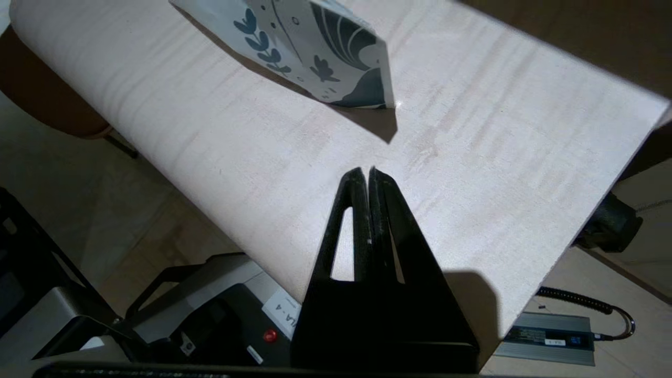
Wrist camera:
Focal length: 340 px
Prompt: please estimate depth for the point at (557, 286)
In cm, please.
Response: 83.0 cm

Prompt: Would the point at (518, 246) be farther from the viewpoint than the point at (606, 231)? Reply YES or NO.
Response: NO

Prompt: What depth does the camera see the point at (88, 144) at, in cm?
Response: 124.7 cm

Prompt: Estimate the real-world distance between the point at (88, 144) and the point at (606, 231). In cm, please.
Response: 151.4 cm

